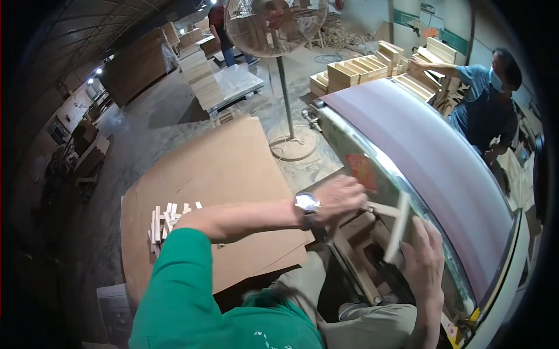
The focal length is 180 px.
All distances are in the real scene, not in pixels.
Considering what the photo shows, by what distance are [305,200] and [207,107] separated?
6.414ft

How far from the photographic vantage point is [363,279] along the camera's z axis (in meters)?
0.463

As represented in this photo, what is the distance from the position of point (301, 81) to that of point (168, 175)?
6.560 feet

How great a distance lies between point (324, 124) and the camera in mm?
632

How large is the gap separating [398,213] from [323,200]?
17.2cm

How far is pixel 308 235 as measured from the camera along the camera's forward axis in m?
0.569

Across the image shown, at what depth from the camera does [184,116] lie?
225.9 cm

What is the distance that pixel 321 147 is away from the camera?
145.2cm

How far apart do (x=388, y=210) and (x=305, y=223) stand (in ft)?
0.594

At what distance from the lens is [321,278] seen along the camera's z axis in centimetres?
54.6

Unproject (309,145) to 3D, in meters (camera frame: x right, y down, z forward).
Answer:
(0.291, -0.275, 1.473)

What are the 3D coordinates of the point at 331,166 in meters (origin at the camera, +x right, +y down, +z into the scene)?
(0.430, -0.090, 1.308)

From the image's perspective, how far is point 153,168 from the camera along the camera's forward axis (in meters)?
1.021

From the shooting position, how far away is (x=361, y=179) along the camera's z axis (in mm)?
562

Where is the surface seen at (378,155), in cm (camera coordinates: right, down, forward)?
(30.7, -6.8, 46.2)

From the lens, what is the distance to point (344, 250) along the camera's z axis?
1.760ft

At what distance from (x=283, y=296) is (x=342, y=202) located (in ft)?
1.148
